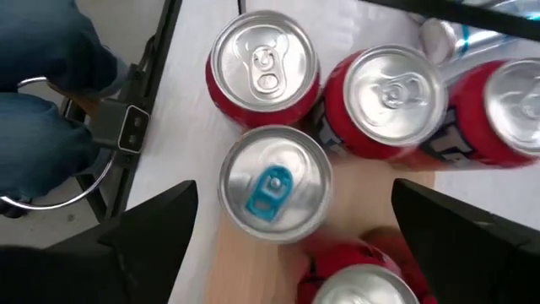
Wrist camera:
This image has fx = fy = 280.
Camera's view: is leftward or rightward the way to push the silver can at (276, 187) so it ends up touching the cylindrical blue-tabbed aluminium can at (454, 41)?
rightward
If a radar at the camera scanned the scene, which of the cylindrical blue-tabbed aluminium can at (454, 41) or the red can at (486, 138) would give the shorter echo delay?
the red can
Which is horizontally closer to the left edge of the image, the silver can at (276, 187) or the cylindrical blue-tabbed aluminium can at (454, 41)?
the silver can
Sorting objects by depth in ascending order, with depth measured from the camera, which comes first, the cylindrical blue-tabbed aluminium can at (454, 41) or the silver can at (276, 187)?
the silver can
